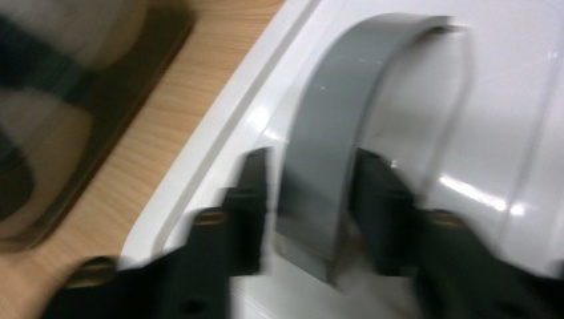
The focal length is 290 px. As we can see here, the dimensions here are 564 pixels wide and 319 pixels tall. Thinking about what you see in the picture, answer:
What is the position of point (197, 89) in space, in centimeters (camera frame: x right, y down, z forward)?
(-5.2, -4.4, 18.1)

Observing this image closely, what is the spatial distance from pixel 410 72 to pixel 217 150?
0.332 feet

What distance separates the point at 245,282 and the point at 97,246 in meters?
0.096

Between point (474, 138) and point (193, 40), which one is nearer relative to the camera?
point (474, 138)

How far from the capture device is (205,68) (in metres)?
0.187

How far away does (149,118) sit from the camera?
0.183 m

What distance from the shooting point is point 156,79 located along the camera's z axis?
199mm

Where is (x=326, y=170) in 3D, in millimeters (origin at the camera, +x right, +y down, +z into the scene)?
(12, 3, 78)

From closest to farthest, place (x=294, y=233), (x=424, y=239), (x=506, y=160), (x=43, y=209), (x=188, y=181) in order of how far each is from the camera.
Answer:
(x=424, y=239) → (x=294, y=233) → (x=506, y=160) → (x=188, y=181) → (x=43, y=209)

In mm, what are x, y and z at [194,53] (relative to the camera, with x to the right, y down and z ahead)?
(-59, -72, 196)

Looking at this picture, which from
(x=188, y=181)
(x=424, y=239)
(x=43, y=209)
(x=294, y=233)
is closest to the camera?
(x=424, y=239)

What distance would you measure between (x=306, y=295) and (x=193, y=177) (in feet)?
0.274

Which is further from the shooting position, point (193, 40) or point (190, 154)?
point (193, 40)

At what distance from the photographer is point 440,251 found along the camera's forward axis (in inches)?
2.41

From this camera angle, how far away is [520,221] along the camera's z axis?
101 mm

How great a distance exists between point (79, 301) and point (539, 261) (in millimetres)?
128

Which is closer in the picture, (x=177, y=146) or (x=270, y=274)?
(x=270, y=274)

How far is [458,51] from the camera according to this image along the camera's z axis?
121mm

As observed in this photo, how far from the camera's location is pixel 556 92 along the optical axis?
11.5cm

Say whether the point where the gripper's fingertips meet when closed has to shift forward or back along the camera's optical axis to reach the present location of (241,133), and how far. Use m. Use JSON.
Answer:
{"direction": "forward", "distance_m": 0.043}

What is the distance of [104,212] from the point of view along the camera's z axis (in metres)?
0.162

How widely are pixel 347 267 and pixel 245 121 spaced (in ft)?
0.311

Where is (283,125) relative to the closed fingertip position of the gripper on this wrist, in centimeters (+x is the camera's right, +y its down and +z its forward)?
(-0.8, -2.4, 3.4)

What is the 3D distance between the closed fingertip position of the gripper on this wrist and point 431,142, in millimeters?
57

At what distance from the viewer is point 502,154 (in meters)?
0.112

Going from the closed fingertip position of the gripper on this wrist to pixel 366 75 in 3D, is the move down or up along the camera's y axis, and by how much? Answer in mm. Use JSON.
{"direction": "up", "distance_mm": 29}

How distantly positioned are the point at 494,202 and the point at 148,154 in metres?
0.171
